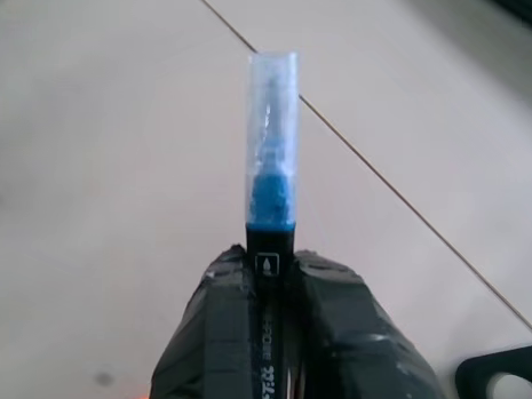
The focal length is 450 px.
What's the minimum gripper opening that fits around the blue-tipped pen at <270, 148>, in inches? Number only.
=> 0.4
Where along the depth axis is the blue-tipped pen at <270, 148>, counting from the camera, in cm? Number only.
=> 9.1
